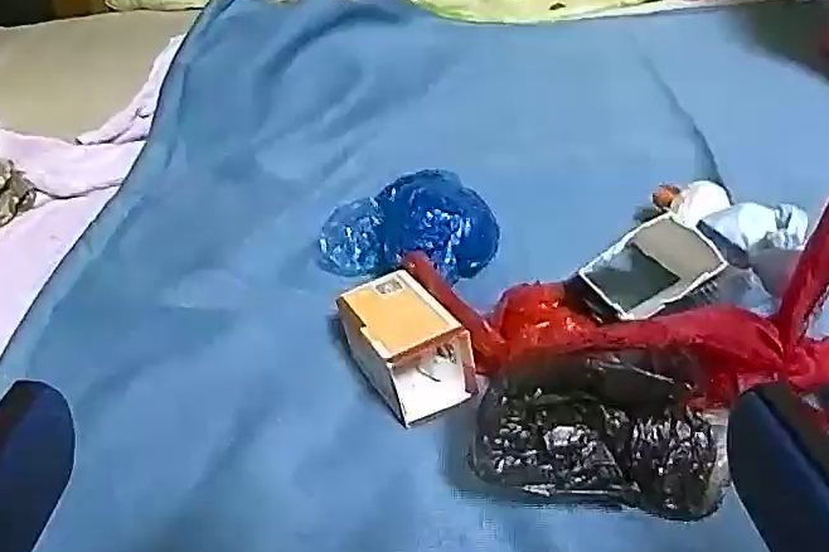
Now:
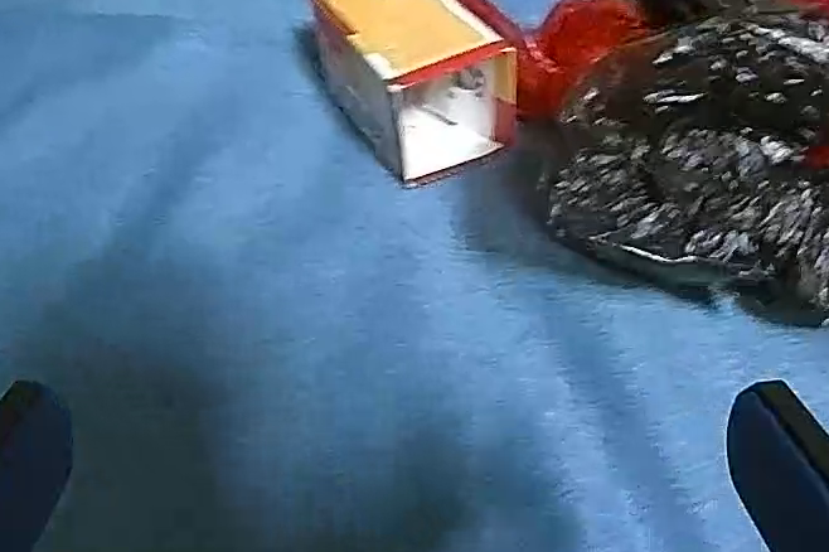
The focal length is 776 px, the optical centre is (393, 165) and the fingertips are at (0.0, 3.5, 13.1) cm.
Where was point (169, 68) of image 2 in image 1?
[238, 348]
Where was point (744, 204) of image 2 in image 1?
[617, 436]
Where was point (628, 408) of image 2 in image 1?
out of view
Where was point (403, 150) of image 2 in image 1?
[402, 404]
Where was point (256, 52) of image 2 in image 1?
[300, 335]
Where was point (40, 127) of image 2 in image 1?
[146, 392]
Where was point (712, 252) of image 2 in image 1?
[590, 477]
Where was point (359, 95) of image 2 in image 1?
[372, 366]
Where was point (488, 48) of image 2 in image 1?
[453, 332]
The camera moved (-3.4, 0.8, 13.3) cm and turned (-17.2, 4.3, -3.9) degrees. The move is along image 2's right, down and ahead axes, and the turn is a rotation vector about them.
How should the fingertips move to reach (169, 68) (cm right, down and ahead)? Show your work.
Match in image 1: (238, 348)
Lens distortion: too large to triangulate
Depth ≈ 33.5 cm
Right of the camera ≈ -10.0 cm
Down from the camera ≈ -4.3 cm
Offset = (right, down, depth) - fingertips = (-10.0, -4.3, 33.5) - (0.0, 3.5, 13.1) = (-10.0, -7.8, 20.4) cm
Between the fingers? no
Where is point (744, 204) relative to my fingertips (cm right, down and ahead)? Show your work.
Match in image 1: (617, 436)
Lens distortion: noticeable, but triangulation still works here
Without the rotation = (617, 436) rotated by (17.2, -4.3, 3.9) degrees = (534, 202)
Disparity in x = 534 - 744 = -210 px
Pixels from centre = 534 - 393 = 141 px
Depth = (focal length × move right - pixels from centre × move ahead) / disparity = (776 × (-3.4) - 141 × 13.3) / (-210) = (-2638.4 - 1875.3) / (-210) = -4513.7 / (-210) = 21.5 cm
Right of the camera ≈ 10.5 cm
Down from the camera ≈ 1.2 cm
Offset = (right, down, depth) - fingertips = (10.5, 1.2, 21.5) - (0.0, 3.5, 13.1) = (10.5, -2.3, 8.4) cm
Between the fingers? no
